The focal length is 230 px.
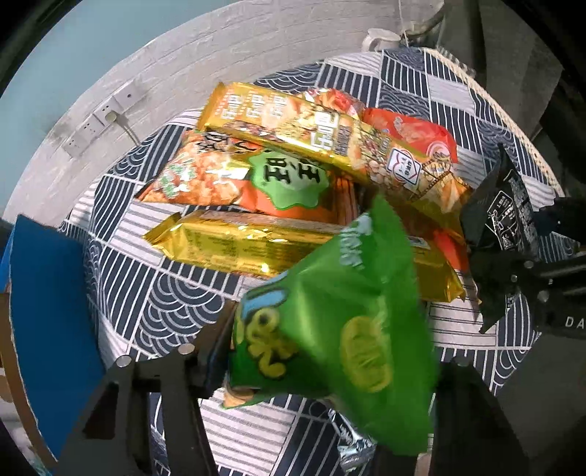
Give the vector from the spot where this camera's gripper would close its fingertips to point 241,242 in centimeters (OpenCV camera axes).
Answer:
(-3.0, -3.8, 0.4)

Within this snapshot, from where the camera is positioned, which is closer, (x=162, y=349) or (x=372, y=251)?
(x=372, y=251)

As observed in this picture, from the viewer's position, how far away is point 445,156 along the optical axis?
14.8 cm

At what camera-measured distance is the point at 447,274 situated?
0.112 meters

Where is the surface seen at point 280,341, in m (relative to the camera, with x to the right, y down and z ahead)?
(-0.004, 0.030, 0.068)

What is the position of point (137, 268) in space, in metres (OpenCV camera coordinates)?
(-0.139, 0.020, 0.168)

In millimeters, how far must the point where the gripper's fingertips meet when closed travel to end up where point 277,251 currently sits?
33

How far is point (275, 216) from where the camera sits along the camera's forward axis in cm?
14.7

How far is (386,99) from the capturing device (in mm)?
207

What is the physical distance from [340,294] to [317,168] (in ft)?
0.358

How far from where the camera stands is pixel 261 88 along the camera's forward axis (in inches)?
4.85

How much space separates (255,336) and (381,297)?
0.043 meters

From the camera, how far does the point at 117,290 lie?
0.160 m

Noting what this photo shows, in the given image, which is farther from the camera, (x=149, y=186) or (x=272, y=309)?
(x=149, y=186)

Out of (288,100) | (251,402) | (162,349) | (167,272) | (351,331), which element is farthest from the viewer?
(167,272)

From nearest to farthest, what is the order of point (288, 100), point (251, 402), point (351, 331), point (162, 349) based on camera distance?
point (351, 331) < point (251, 402) < point (288, 100) < point (162, 349)

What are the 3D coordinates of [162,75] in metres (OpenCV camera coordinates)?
(-0.386, -0.513, 0.438)

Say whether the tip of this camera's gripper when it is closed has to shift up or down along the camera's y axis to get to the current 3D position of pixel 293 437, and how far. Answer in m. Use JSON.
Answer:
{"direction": "down", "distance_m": 0.107}

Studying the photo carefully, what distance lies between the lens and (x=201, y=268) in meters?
0.172

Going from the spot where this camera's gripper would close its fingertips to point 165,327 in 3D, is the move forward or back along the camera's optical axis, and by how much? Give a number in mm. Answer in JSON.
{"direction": "forward", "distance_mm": 23}

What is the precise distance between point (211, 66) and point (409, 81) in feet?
1.976

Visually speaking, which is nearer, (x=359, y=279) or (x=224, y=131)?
(x=359, y=279)

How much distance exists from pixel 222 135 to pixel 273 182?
0.053 metres

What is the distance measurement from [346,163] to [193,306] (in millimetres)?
151

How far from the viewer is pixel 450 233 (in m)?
0.130

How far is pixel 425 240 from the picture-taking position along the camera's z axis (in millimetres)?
129

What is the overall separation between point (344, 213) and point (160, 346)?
0.580 feet
